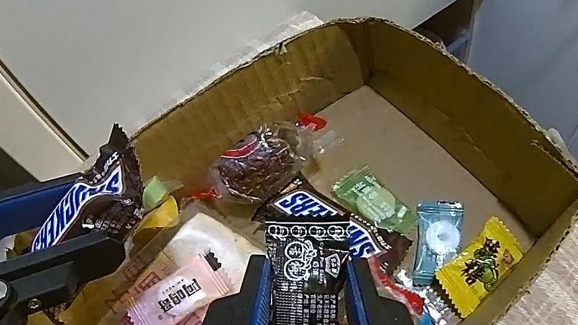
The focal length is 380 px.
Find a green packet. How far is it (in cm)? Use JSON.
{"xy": [373, 202], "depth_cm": 20.0}
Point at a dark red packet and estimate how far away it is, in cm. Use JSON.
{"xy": [260, 164], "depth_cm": 19.8}
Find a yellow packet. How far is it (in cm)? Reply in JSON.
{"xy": [477, 267], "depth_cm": 16.9}
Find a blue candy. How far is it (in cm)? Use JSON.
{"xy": [437, 238], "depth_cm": 18.4}
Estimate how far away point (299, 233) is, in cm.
12.4
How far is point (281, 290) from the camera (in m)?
0.119
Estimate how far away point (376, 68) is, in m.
0.242
